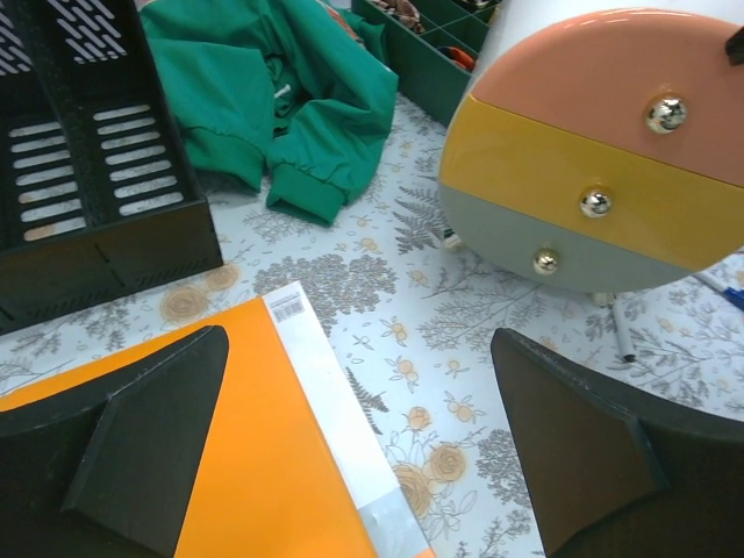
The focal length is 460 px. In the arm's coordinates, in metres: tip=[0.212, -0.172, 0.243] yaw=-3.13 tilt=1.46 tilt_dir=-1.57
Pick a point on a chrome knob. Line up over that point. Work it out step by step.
Chrome knob: pixel (665, 116)
Going straight down, the gripper lands at: (318, 470)
Gap right in the image ≈ 0.176 m
Gap up in the image ≈ 0.156 m
Image right, in the arm's axes = (cos(yaw), sin(yaw)) = (cos(-3.13), sin(-3.13)) = (-1.000, -0.012)
Image up, in the arm's axes = (-sin(yaw), cos(yaw)) = (0.012, -1.000)
Move = gap right · image right + gap up · image up = 0.176 · (-1.000, -0.012) + 0.156 · (0.012, -1.000) = (-0.174, -0.158) m
Goal = tip + move = (0.212, -0.172) + (-0.174, -0.158) = (0.038, -0.330) m
Length of the move = √((-0.174)² + (-0.158)²) = 0.235 m
Already lined up (within 0.02 m)? 0.235 ≥ 0.02, so no
